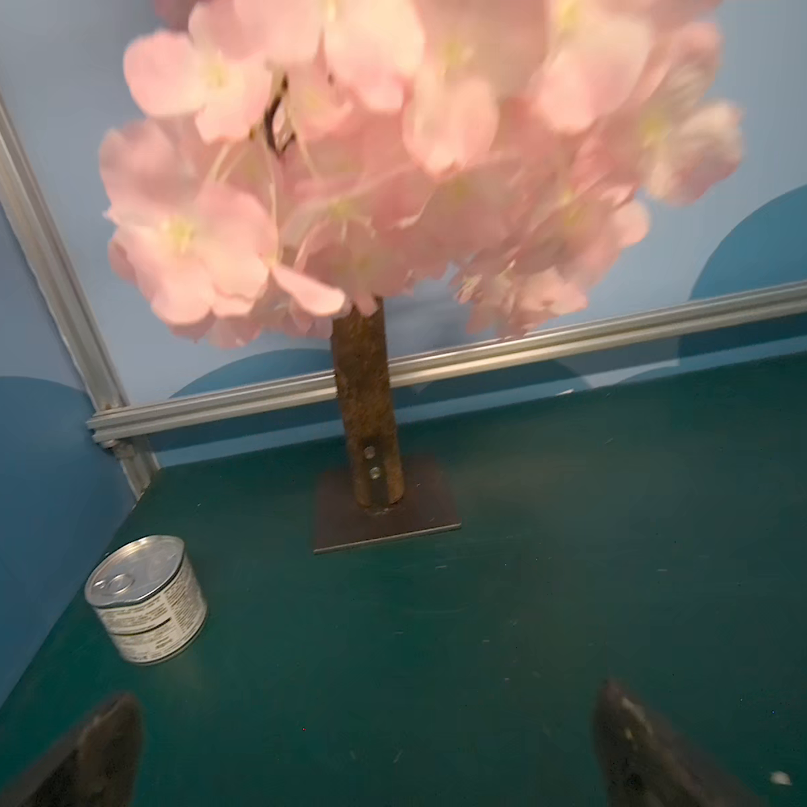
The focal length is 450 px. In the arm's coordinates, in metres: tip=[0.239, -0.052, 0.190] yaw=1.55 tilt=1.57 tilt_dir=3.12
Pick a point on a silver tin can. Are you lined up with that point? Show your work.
Silver tin can: pixel (144, 595)
Spot straight below the gripper: below the picture
Gap right in the picture ≈ -0.176 m
Gap up in the picture ≈ 0.178 m
Picture right, in the arm's axes = (cos(yaw), sin(yaw)) = (cos(1.55), sin(1.55)) = (0.021, 1.000)
Picture up, in the arm's axes = (-sin(yaw), cos(yaw)) = (-1.000, 0.021)
Move = gap right × picture right + gap up × picture up = -0.176 × (0.021, 1.000) + 0.178 × (-1.000, 0.021) = (-0.182, -0.172) m
Goal = tip + move = (0.239, -0.052) + (-0.182, -0.172) = (0.057, -0.224) m
Distance to move = √((-0.182)² + (-0.172)²) = 0.250 m
Lined up (within 0.02 m)? 0.250 ≥ 0.02, so no
